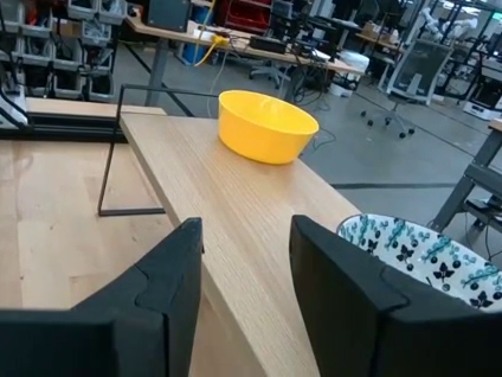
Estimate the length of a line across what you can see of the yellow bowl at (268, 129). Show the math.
Physical size: about 10.2 cm
Edge pixels: (220, 112), (306, 144)
Size in the image = sqrt((306 - 220)^2 + (144 - 112)^2) = 92 px
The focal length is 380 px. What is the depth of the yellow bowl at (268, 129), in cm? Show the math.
Distance = focal length * physical size / size in the image = 380 * 10.2 / 92 = 42.1 cm
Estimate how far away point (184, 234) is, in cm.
9.0
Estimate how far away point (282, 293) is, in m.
0.247
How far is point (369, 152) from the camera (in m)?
3.548
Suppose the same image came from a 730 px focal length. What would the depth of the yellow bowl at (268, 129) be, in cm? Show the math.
Distance = focal length * physical size / size in the image = 730 * 10.2 / 92 = 80.9 cm
